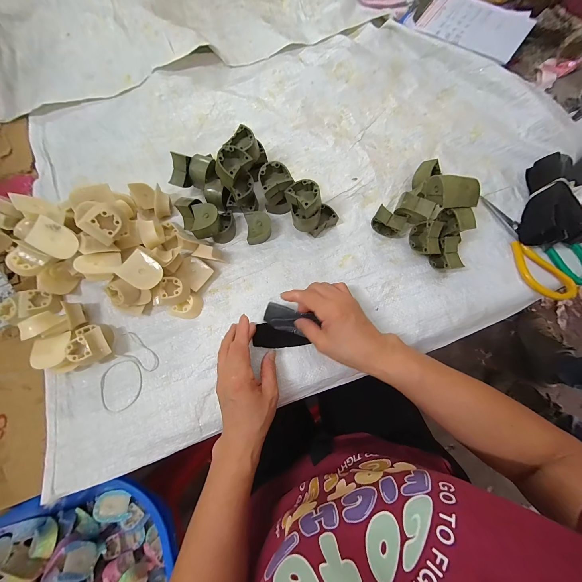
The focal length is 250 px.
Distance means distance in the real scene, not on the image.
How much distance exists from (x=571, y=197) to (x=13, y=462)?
853mm

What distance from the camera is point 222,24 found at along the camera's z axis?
1.739 feet

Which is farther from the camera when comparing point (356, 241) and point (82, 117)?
point (82, 117)

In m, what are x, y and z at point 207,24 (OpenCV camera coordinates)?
(-0.176, -0.558, 0.530)

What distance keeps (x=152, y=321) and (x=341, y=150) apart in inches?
16.68

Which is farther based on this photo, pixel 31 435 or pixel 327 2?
pixel 327 2

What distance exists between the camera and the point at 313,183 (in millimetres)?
357

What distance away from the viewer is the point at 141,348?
1.227ft

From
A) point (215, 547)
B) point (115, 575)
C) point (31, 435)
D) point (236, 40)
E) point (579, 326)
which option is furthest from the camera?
point (579, 326)

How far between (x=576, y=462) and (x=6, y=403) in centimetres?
66.7

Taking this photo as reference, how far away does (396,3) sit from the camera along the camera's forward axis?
0.54 meters

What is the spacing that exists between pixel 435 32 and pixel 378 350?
616 millimetres

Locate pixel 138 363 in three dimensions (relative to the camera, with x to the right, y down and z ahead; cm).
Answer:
(-22.1, 10.5, 36.7)

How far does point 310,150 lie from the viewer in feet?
1.48

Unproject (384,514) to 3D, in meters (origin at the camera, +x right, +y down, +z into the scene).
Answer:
(0.070, 0.168, 0.190)

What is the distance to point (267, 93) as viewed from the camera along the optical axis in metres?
0.48

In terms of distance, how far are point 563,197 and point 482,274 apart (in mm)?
150

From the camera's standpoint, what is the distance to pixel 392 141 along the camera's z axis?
0.45m

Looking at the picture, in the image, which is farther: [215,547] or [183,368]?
[183,368]

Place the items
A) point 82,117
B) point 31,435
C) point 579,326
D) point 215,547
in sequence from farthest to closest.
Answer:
point 579,326 → point 82,117 → point 31,435 → point 215,547

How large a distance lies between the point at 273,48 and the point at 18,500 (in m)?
0.85

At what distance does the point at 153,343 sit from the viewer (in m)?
0.38

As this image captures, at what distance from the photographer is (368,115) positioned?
47.2cm
